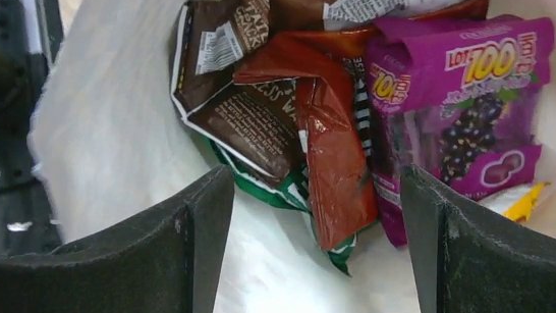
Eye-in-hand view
- If my eyes are on the purple foil pouch and I'm where the camera is, should I glance right or left to spot the brown packet at (343, 198)?
- Left
- Nudge the brown packet at (343, 198) a little rightward in the picture: are the purple foil pouch and the brown packet at (343, 198) then further apart or closer together?
- Closer together
